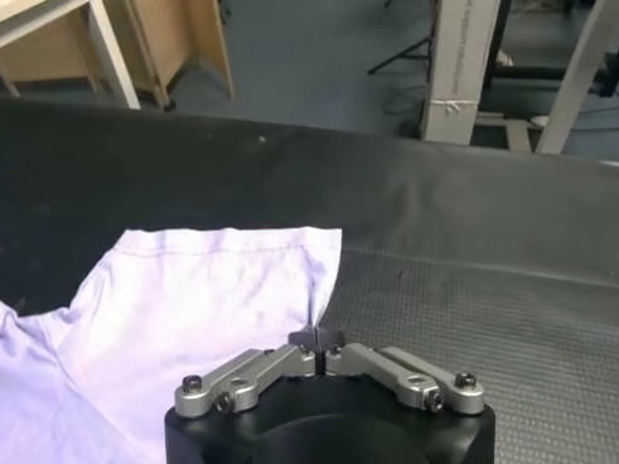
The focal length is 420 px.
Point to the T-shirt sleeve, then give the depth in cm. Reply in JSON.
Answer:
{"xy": [192, 303], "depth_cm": 24.7}

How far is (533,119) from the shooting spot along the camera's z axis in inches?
69.62

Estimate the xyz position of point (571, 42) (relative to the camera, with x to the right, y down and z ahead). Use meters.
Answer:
(1.378, -0.997, 2.228)

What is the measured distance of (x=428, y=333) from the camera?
22.5cm

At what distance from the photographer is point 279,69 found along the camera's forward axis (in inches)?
88.68

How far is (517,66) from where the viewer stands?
2.102 metres

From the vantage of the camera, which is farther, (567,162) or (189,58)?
(189,58)

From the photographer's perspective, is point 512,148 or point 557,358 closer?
point 557,358

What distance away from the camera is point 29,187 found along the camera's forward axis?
0.340 metres

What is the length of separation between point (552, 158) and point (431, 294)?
0.165m

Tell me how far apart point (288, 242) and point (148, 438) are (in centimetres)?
13.8

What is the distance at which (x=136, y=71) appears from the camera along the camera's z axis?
193.2cm

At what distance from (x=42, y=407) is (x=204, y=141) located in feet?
0.785

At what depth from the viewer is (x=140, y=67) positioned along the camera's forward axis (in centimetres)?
191.1

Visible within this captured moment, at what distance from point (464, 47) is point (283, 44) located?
1.776m

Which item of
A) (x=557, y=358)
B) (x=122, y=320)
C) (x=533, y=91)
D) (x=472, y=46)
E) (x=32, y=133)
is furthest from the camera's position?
(x=533, y=91)

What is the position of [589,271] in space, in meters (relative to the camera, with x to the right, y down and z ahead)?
(0.163, 0.023, 0.245)

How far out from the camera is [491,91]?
6.422 ft
